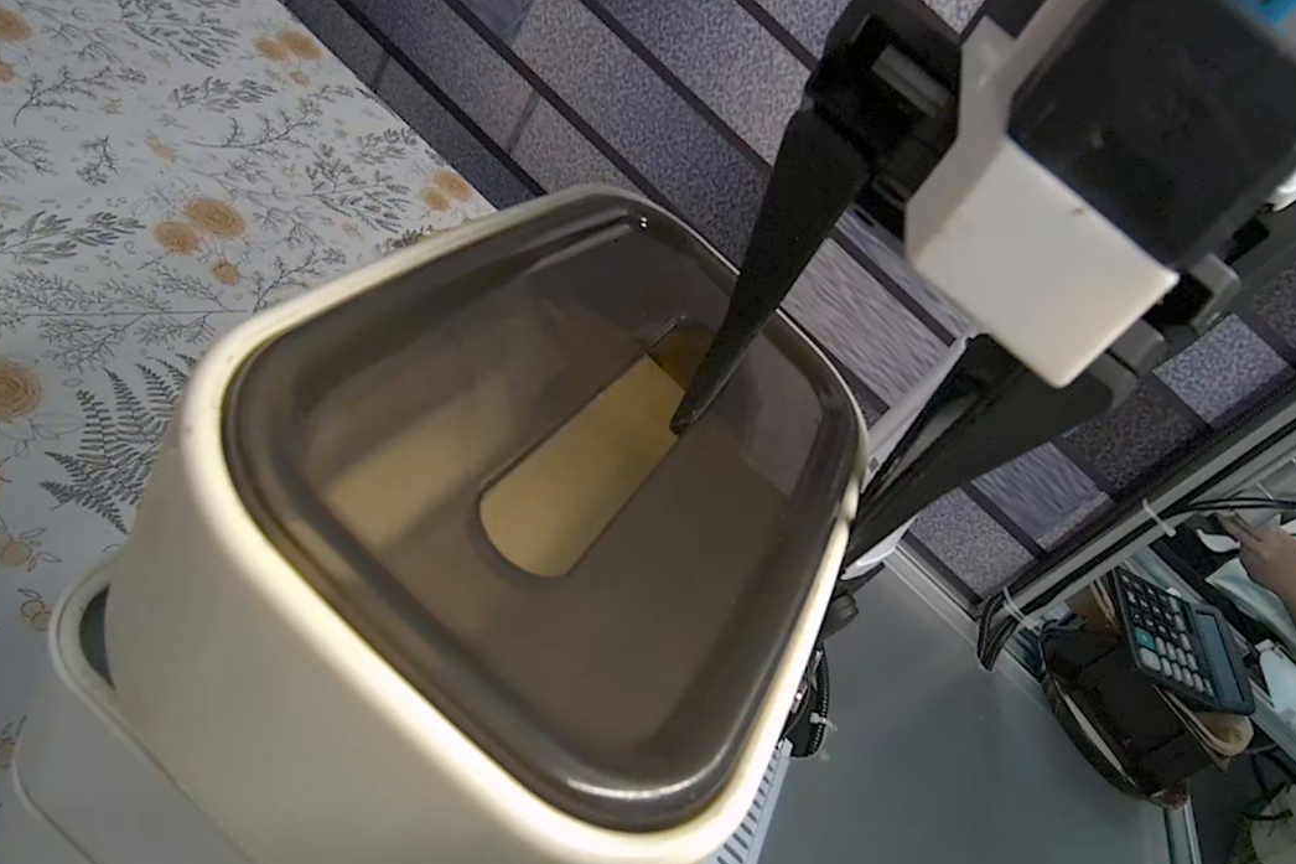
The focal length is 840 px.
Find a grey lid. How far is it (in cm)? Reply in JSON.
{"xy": [599, 668], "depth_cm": 14.4}
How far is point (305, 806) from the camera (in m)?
0.132
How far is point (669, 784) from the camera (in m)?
0.131
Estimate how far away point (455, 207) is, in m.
0.800
